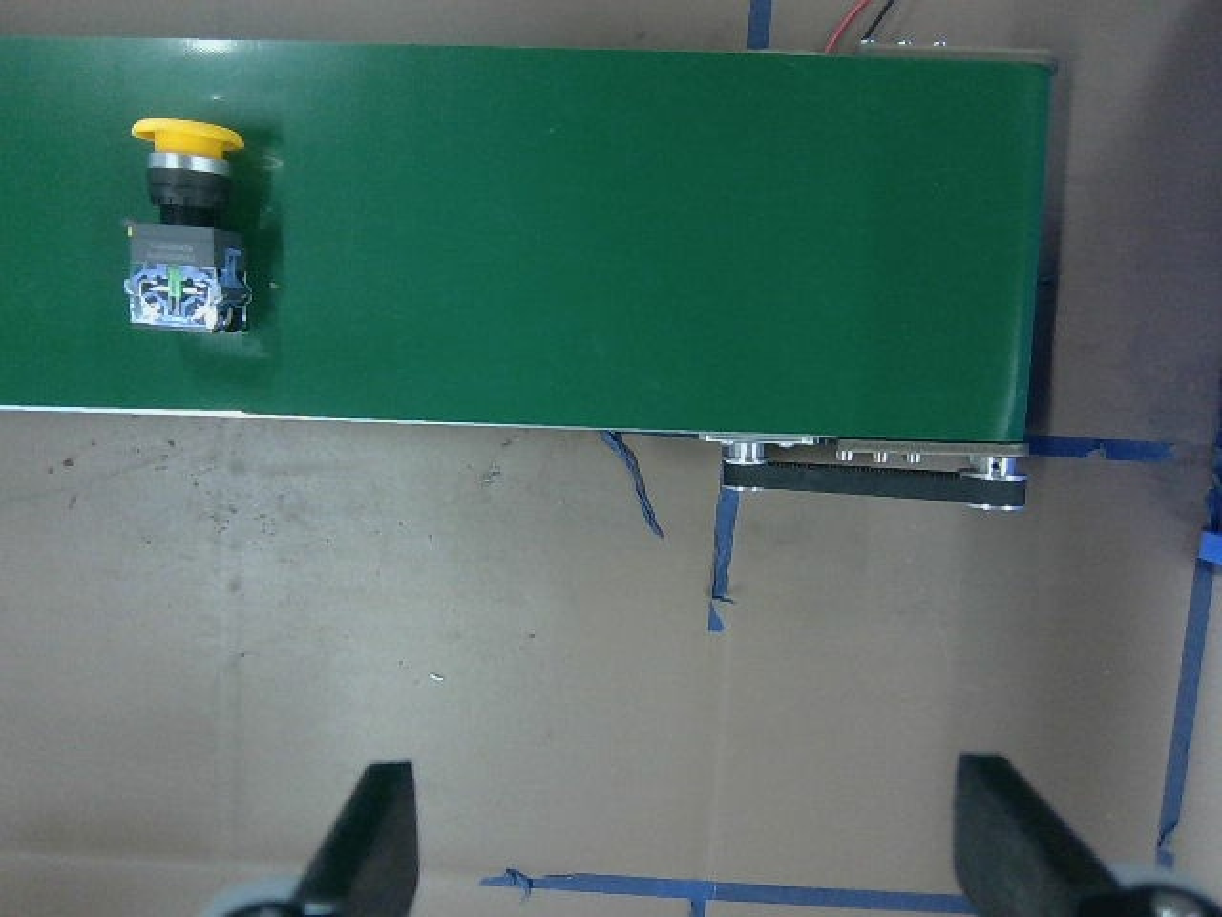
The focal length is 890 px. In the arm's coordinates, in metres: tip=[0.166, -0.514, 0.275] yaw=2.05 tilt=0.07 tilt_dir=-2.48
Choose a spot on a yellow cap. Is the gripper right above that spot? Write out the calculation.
Yellow cap: at (193, 138)
Spot straight below the gripper: (648, 550)
Offset right in the picture ≈ -0.176 m
Offset up in the picture ≈ 0.178 m
Picture right, in the arm's axes = (cos(yaw), sin(yaw)) = (cos(2.05), sin(2.05)) = (-0.461, 0.887)
Picture up, in the arm's axes = (-sin(yaw), cos(yaw)) = (-0.887, -0.461)
Move = offset right · picture right + offset up · picture up = -0.176 · (-0.461, 0.887) + 0.178 · (-0.887, -0.461) = (-0.077, -0.238) m
Goal = tip + move = (0.166, -0.514) + (-0.077, -0.238) = (0.089, -0.752) m
Distance to move = √((-0.077)² + (-0.238)²) = 0.250 m
Lined up (within 0.02 m)? 0.250 ≥ 0.02, so no
